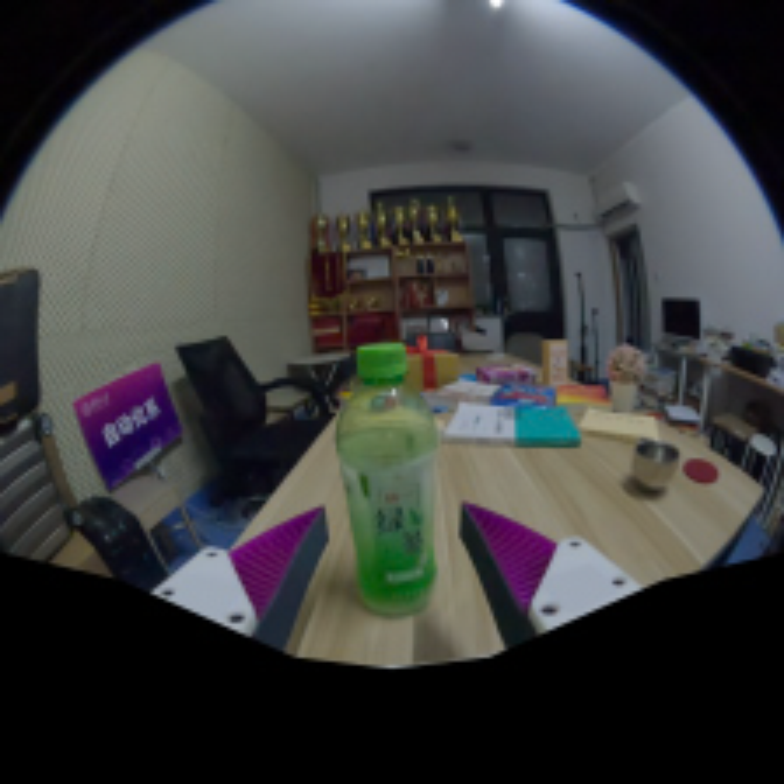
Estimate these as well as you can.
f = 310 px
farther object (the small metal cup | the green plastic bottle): The small metal cup.
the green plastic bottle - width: 5 cm.
